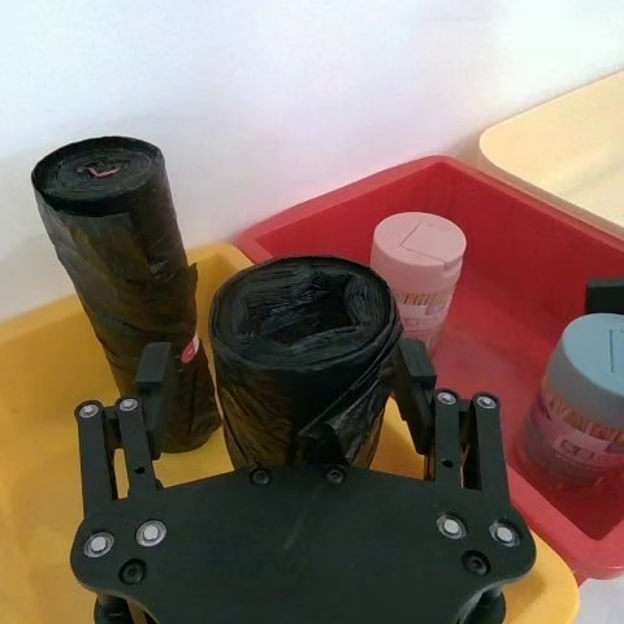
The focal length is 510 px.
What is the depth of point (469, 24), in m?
0.346
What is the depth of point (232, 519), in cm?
11.1
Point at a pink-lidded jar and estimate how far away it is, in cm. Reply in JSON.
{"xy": [419, 247], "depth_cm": 28.0}
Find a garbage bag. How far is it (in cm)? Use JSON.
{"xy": [104, 200], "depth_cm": 17.0}
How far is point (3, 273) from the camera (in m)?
0.250
